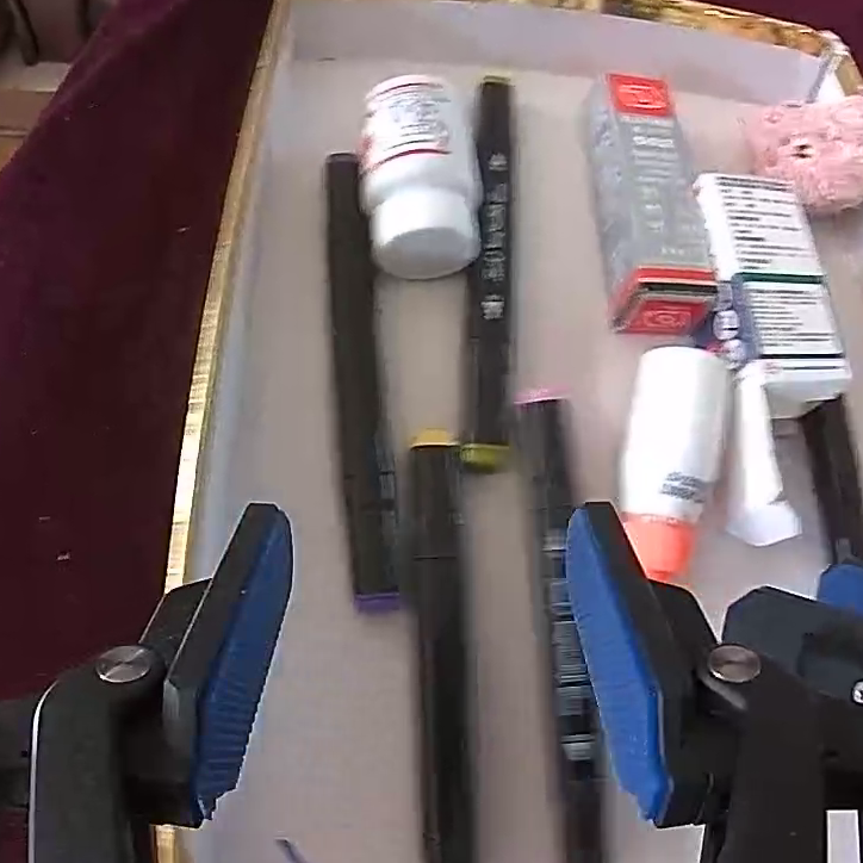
breadth of the white bottle @ (415, 149) (millimeters) = 35
depth reading for the white bottle @ (415, 149) (millimeters) = 212
